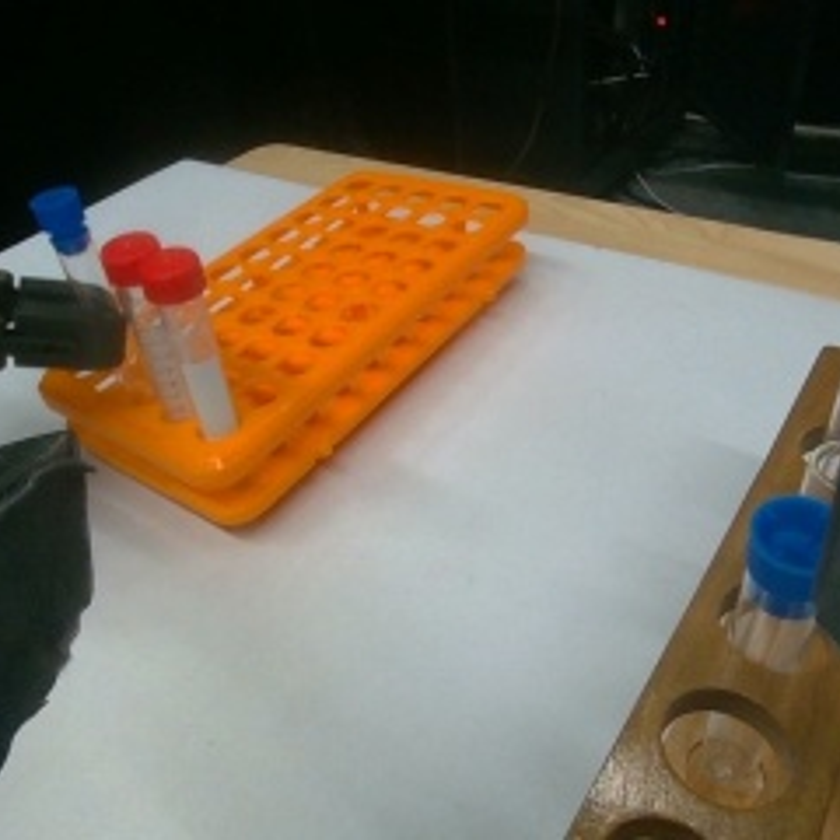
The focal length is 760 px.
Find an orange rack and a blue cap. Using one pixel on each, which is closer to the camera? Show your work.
Orange rack: at (344, 292), depth: about 36.1 cm
Blue cap: at (789, 523), depth: about 13.2 cm
Depths: 13.2 < 36.1
Closer to the camera: blue cap
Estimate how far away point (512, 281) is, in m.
0.436
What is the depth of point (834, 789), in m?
0.131
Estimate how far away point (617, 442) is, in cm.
32.6
